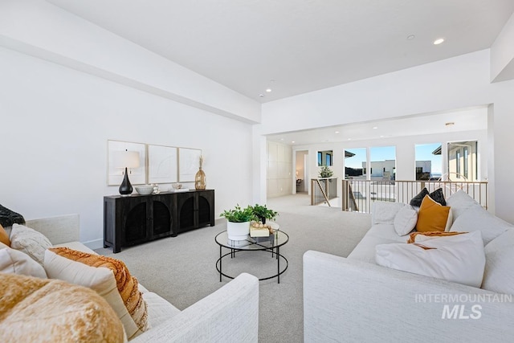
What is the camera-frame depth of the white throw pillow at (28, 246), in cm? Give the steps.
Opposite edges: (12, 225), (51, 247)
Actual span parallel to the image plane ≈ 27.1 cm
Apparent span = sqrt((51 - 12)^2 + (247 - 225)^2) = 45 px
Focal length ≈ 210 px
Depth = focal length * actual span / apparent span = 210 * 27.1 / 45 = 126.5 cm
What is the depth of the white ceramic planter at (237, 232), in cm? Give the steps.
Opposite edges: (226, 230), (249, 230)
Actual span parallel to the image plane ≈ 24.3 cm
Apparent span = 249 - 226 = 23 px
Depth = focal length * actual span / apparent span = 210 * 24.3 / 23 = 221.9 cm
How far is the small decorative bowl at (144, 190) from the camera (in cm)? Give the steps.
Opposite edges: (135, 190), (153, 189)
Actual span parallel to the image plane ≈ 28.4 cm
Apparent span = sqrt((153 - 135)^2 + (190 - 189)^2) = 18 px
Depth = focal length * actual span / apparent span = 210 * 28.4 / 18 = 331.3 cm
